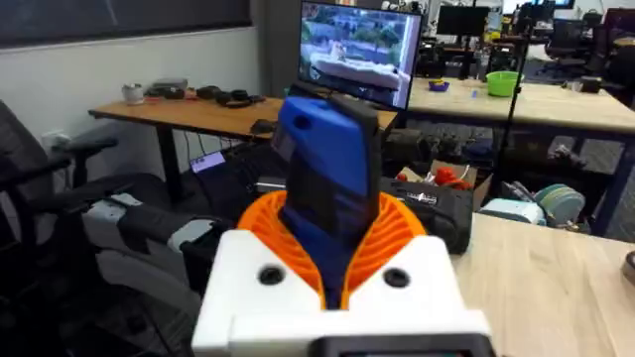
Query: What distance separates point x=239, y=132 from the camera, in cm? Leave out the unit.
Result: 166.4
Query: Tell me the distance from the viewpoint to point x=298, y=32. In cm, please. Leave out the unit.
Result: 325.3
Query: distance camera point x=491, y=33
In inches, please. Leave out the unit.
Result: 191.2
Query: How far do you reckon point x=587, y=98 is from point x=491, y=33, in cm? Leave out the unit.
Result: 309.9
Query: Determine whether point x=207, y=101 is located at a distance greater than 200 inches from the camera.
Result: no
